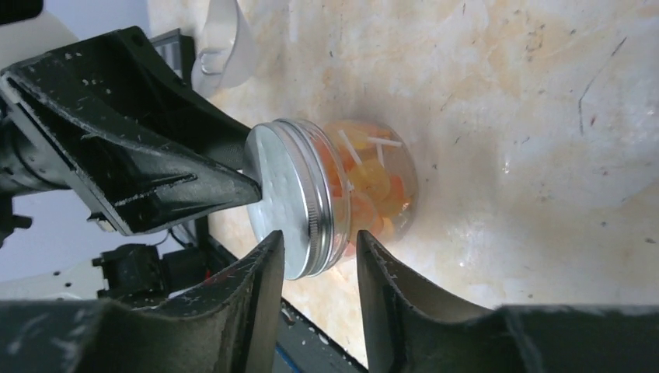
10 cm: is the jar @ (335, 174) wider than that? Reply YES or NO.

NO

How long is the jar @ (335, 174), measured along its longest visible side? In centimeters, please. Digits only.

9.9

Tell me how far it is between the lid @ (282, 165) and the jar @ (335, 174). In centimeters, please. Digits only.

2.6

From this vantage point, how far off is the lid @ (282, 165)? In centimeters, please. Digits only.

15.7

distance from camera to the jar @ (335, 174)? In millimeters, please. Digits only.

151

